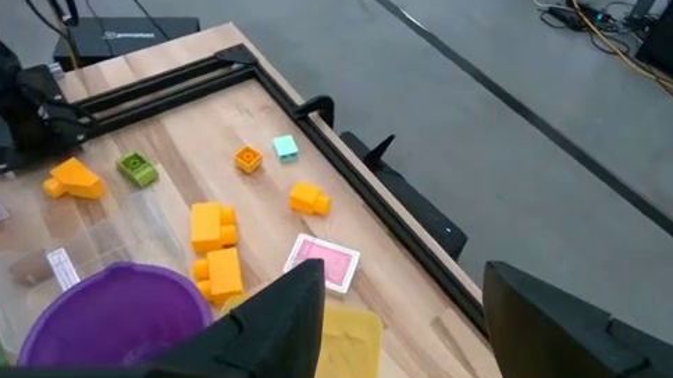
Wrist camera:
- Need depth of the spot at pixel 257,35 from the camera. (Unit: inches)
= 96.9
- Straight-line distance, the spot at pixel 330,128 to the spot at pixel 257,35 (inches)?
= 73.3
- Tell me how far into the scene the spot at pixel 455,135 sits, measured from the camera. (Unit: inches)
= 81.4
- What's the camera depth reading for the spot at pixel 284,145 (inches)?
= 29.7
- How far from the camera would you say the spot at pixel 203,61 is (inches)?
= 34.1
- Compute the norm of the vector from the spot at pixel 203,61 to the spot at pixel 46,50. (Unit: inches)
= 74.3
